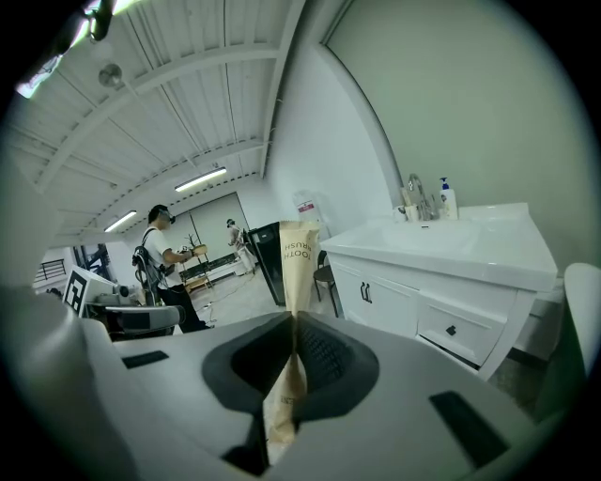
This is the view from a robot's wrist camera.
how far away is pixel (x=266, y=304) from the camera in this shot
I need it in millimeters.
1919

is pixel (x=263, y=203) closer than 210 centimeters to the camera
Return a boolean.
false

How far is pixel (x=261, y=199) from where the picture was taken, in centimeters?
411.1

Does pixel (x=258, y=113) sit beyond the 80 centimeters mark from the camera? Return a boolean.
true

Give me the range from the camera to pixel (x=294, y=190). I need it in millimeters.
2431

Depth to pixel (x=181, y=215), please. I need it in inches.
139.8

